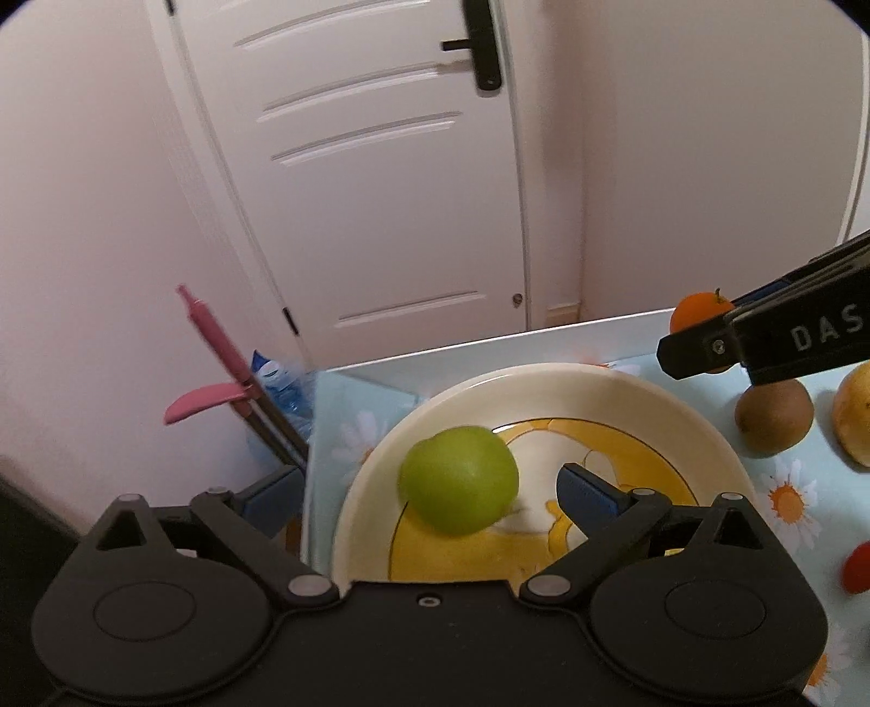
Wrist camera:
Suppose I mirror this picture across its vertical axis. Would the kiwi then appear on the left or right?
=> left
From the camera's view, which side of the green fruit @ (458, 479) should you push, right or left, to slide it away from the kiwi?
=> right
